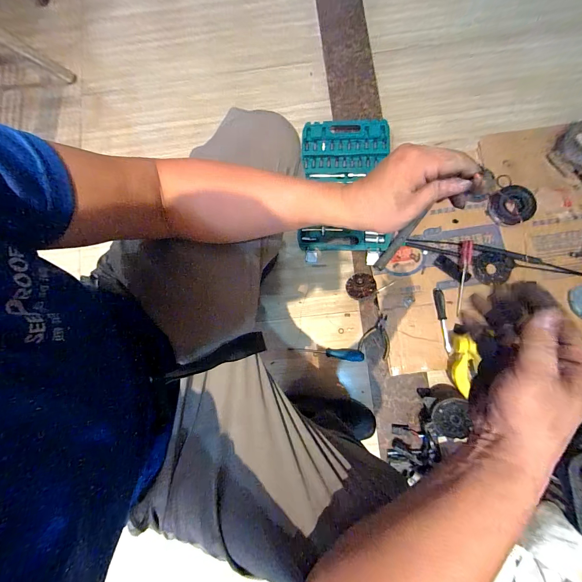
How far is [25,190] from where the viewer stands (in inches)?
8.05

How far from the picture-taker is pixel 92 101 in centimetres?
91.4

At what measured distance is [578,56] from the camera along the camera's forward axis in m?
0.898

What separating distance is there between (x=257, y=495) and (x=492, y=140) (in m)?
1.065

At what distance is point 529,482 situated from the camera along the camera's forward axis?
20.1 centimetres

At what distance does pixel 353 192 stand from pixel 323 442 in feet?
0.959

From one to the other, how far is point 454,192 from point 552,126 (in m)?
0.950

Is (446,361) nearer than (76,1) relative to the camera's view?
Yes

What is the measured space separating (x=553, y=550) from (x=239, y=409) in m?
0.531

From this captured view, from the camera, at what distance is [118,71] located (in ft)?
3.082

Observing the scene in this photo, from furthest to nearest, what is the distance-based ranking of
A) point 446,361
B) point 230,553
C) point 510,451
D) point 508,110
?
point 508,110, point 446,361, point 230,553, point 510,451

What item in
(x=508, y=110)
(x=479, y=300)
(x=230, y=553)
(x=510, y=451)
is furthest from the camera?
(x=508, y=110)

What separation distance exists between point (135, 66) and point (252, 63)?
0.395m

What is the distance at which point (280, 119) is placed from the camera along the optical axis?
1.320 feet

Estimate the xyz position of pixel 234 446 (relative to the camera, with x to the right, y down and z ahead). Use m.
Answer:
(-0.071, 0.194, 0.349)

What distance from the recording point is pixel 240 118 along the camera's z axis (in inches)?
15.85

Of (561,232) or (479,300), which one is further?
(561,232)

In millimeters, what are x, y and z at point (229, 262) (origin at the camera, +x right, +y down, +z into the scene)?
(-86, -40, 392)

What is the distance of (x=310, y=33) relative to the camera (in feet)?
3.039

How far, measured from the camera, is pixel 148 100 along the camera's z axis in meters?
0.912

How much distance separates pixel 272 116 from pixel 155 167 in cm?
19.0

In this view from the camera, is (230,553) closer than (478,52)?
Yes

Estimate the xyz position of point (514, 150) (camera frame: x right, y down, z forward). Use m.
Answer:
(0.655, -0.410, 0.820)
